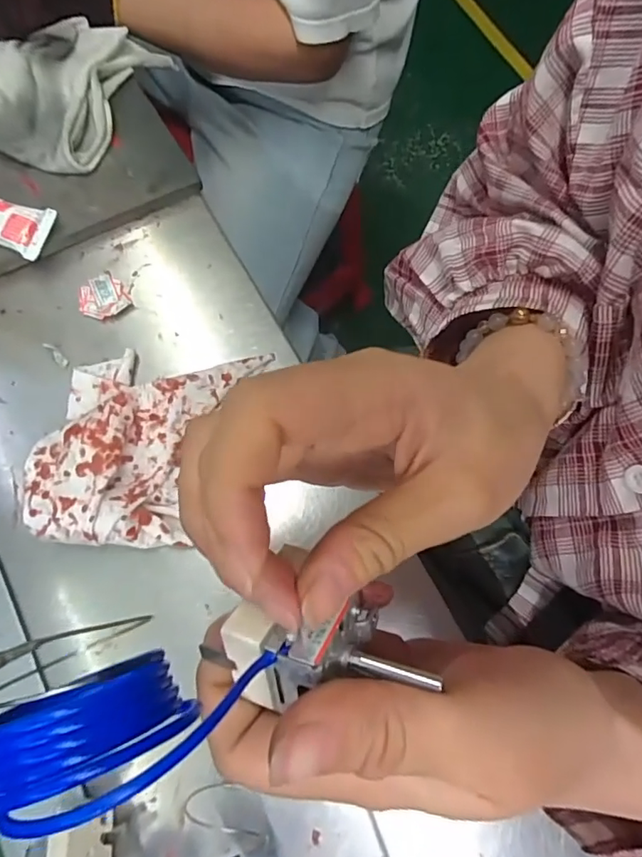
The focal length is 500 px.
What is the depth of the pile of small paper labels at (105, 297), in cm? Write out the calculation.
Edge pixels: (78, 299), (133, 299)
True size ≈ 3.8 cm
Size in pixels = 133 - 78 = 55 px
Depth = focal length * true size / size in pixels = 500 * 3.8 / 55 = 34.5 cm
